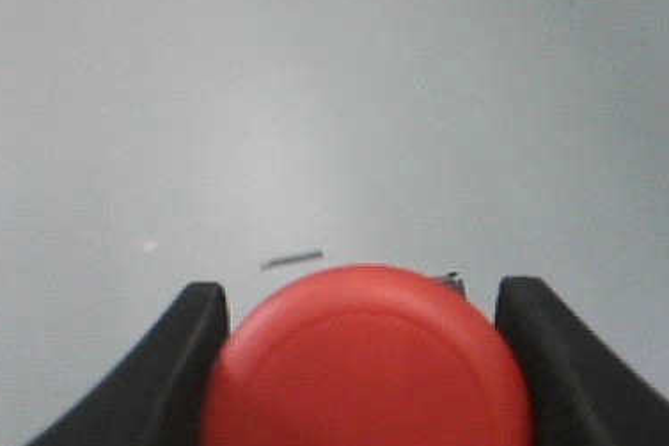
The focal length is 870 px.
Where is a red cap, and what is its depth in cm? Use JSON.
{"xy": [368, 430], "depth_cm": 8.0}
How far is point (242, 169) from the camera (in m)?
1.273
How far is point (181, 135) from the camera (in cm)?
131.6
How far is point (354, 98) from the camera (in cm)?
135.6
